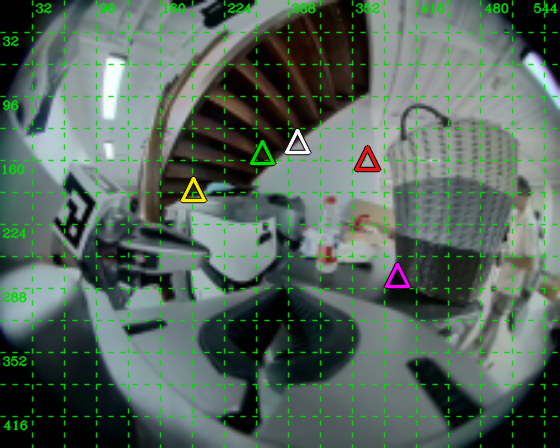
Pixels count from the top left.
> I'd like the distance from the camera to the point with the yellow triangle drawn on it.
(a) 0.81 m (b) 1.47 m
(b)
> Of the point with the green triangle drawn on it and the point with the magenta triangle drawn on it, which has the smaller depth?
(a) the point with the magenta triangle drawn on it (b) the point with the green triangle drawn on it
(a)
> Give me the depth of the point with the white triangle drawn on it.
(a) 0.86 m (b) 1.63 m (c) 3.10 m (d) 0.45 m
(b)
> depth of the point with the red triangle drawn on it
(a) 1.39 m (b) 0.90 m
(a)
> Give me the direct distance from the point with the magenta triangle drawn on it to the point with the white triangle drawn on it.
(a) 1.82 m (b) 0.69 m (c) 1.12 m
(a)
